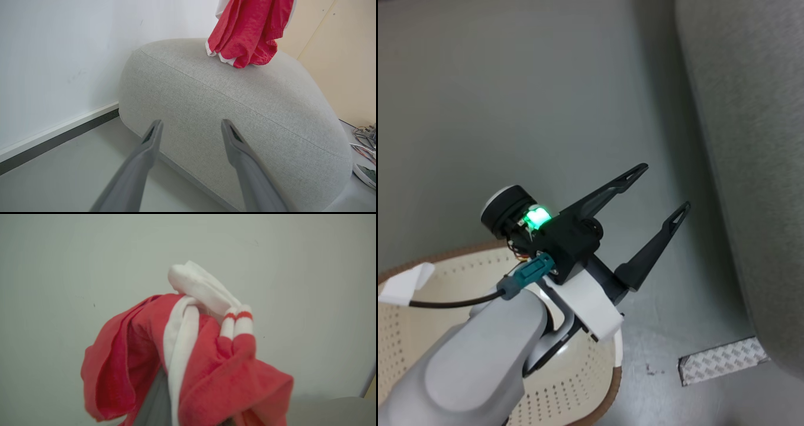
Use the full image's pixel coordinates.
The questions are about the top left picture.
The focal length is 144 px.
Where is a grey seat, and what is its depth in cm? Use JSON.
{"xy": [235, 97], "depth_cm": 27.2}
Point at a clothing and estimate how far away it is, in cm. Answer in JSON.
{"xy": [250, 32], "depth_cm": 29.0}
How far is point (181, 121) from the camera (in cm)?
30.6
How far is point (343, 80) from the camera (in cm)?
110.1
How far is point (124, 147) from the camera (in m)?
0.49
